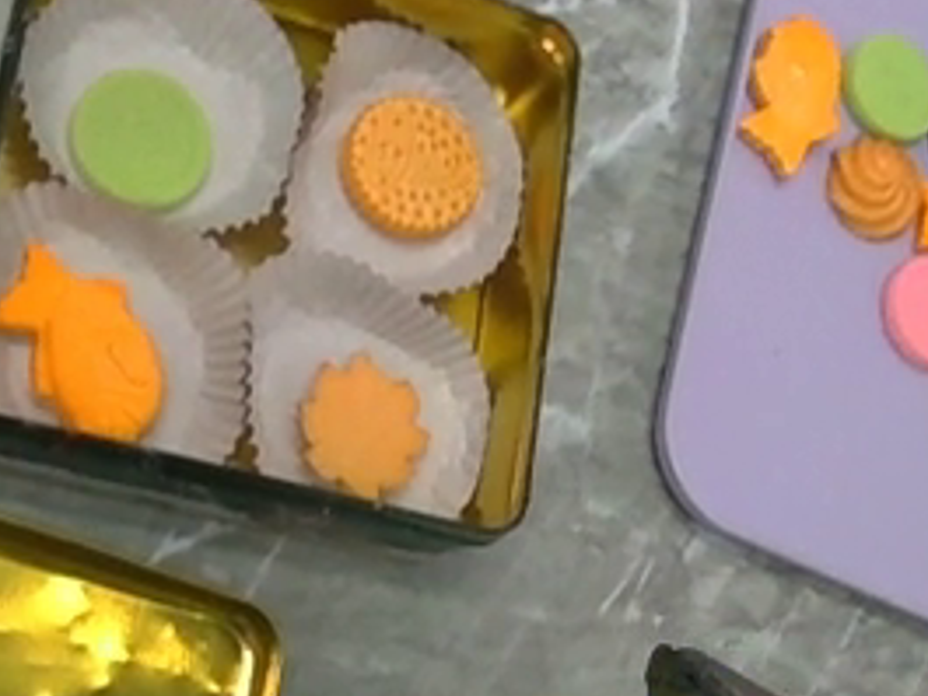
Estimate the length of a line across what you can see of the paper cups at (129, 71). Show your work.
True span ≈ 8.6 cm
Opposite edges: (26, 31), (294, 136)
Span in the image = √((294 − 26)² + (136 − 31)²) = 288 px
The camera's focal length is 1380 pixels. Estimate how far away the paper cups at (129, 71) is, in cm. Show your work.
Distance from the camera = focal length × true span / span in the image = 1380 × 8.6 / 288 = 41.2 cm
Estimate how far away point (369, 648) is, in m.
0.43
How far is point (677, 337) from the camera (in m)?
0.48
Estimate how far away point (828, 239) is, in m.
0.52
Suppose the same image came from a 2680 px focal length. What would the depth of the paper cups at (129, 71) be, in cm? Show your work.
Distance from the camera = focal length × true span / span in the image = 2680 × 8.6 / 288 = 80.0 cm
